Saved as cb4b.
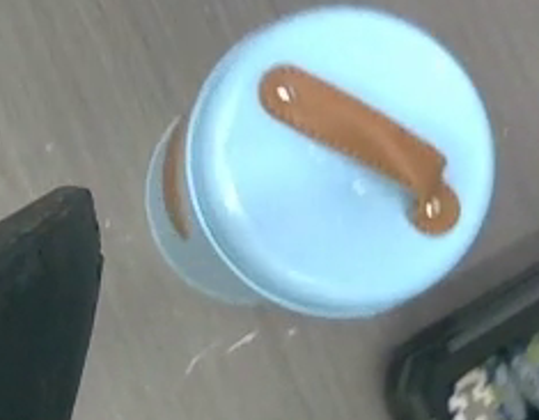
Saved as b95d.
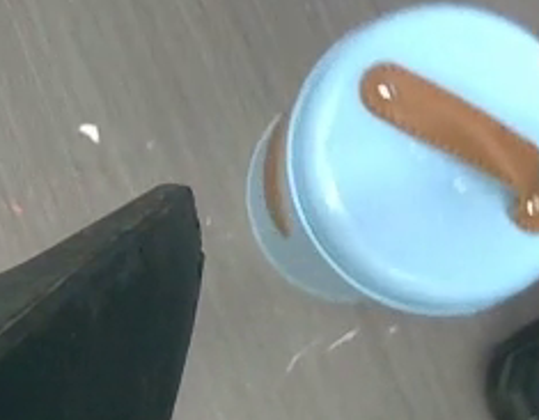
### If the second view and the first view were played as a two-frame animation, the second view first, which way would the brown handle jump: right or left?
Left

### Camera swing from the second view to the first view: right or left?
Right

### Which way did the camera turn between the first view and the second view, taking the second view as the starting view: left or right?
Right

